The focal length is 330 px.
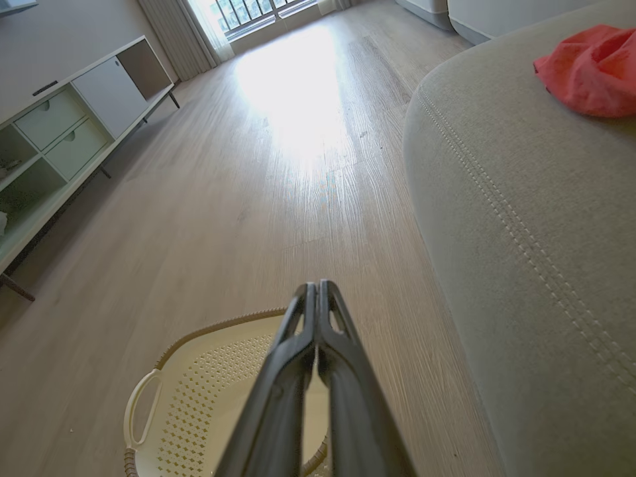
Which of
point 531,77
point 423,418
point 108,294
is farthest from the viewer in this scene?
point 108,294

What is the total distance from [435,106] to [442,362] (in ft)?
1.200

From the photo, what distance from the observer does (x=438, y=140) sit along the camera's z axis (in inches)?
13.73

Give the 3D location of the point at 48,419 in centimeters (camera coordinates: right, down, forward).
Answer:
(-61.6, 41.4, 72.2)

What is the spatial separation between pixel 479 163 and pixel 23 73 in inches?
90.69

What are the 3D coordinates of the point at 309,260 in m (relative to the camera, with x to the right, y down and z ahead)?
(-0.019, 0.053, 0.768)

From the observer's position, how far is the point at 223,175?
1.305 meters

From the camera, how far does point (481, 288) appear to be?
0.851 ft

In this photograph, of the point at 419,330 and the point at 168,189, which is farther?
the point at 168,189

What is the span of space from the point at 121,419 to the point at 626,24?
94.6 cm

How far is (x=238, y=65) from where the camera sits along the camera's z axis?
2.819 meters

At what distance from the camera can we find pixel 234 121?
175.6cm

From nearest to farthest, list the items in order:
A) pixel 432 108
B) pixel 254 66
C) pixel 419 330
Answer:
pixel 432 108
pixel 419 330
pixel 254 66

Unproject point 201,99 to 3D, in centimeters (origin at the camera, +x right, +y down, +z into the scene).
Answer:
(-86.0, -102.5, 242.1)

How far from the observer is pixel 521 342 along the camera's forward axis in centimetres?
20.6

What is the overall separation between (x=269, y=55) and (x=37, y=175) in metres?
1.978

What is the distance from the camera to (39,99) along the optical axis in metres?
1.318

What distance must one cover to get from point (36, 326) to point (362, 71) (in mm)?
1641

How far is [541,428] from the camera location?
189 mm

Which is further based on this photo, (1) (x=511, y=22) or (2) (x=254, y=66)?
(2) (x=254, y=66)

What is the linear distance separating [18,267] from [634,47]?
6.644 ft

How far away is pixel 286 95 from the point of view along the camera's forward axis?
1.752 meters

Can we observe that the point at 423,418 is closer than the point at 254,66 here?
Yes
